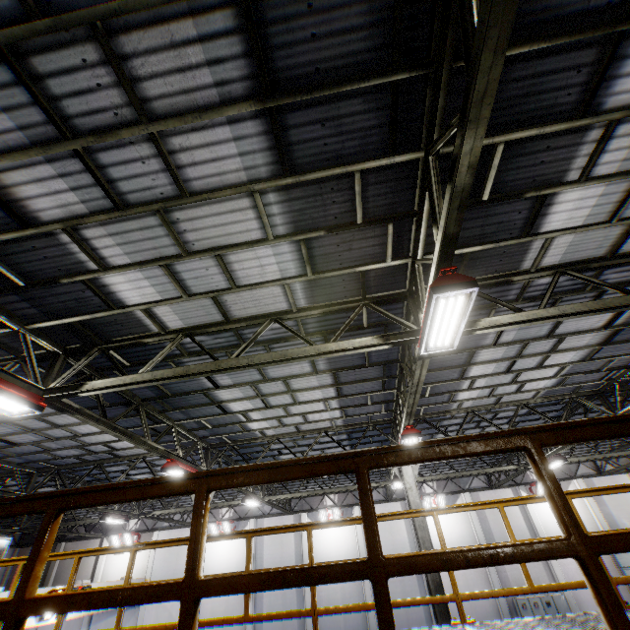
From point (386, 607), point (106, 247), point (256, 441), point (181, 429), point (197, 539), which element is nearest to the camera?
point (386, 607)

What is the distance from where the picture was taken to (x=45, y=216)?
14.6 feet

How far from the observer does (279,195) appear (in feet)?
14.8

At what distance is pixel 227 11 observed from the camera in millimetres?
2982

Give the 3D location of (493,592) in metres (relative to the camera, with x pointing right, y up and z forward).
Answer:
(2.44, -3.78, 4.30)

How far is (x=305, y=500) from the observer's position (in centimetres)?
2458

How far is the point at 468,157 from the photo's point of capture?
3.10 metres

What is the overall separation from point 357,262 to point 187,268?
2.98 metres

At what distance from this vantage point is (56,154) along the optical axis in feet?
12.6

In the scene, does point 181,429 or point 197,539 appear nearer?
point 197,539

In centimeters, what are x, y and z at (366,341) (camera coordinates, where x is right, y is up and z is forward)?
(95, -48, 582)

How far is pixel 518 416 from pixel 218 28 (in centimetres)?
1587

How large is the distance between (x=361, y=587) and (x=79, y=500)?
1017 inches

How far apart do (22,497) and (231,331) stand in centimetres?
498

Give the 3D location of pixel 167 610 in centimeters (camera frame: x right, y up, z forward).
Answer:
(-1020, -2050, 2183)

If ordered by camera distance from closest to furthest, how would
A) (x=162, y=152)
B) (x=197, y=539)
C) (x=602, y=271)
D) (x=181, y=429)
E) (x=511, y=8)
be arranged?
(x=197, y=539) → (x=511, y=8) → (x=162, y=152) → (x=602, y=271) → (x=181, y=429)

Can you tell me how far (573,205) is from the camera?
510cm

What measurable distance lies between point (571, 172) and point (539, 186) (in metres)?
0.42

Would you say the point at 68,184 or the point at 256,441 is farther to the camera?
the point at 256,441

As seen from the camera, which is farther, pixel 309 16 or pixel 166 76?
pixel 166 76

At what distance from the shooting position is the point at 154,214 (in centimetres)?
457

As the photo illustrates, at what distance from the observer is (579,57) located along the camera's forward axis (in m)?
3.52

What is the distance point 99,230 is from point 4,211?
1091 mm
